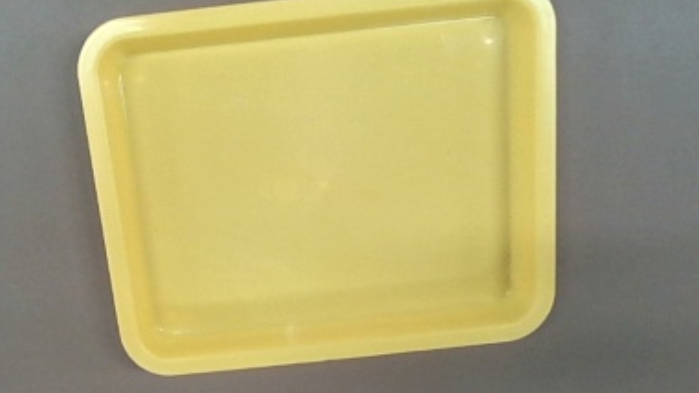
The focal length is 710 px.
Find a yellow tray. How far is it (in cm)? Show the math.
Location: (320, 6)
Endpoints: (98, 201), (556, 153)
Size in pixels = √((556 − 98)² + (201 − 153)²) = 461 px
Actual size ≈ 33.7 cm
Distance from the camera = focal length × actual size / size in pixels = 710 × 33.7 / 461 = 51.9 cm
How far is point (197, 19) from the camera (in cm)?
49.4
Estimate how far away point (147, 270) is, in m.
0.561
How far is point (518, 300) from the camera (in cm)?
55.3
